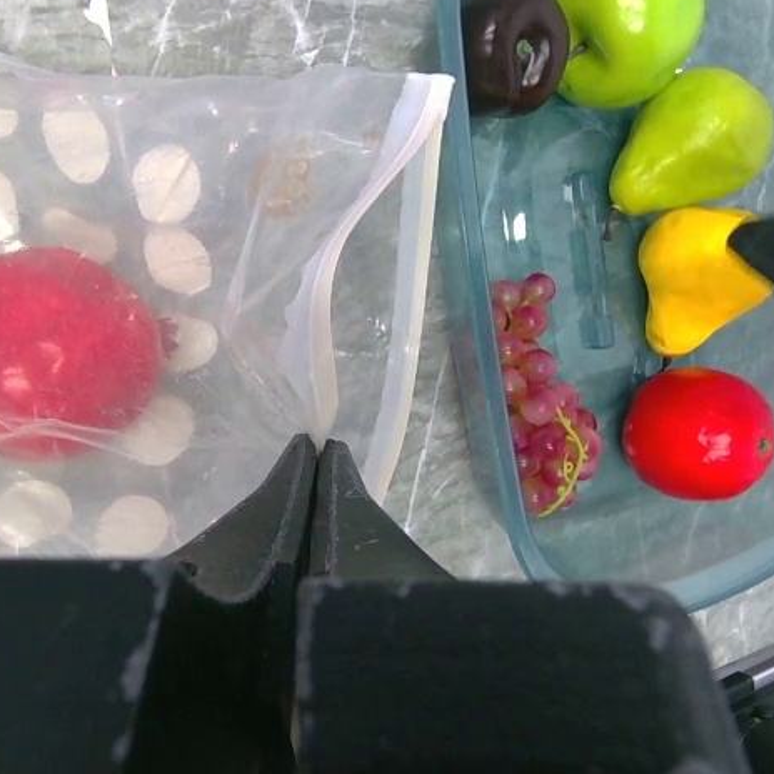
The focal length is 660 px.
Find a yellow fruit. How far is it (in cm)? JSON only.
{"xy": [703, 286], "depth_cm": 35.9}
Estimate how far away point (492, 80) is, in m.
0.298
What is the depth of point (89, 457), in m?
0.264
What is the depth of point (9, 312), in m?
0.233
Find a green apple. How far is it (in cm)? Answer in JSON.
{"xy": [636, 22], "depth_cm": 30.7}
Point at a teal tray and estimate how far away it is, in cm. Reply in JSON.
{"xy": [524, 206], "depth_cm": 37.3}
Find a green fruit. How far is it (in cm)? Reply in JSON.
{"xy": [703, 139], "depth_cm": 34.4}
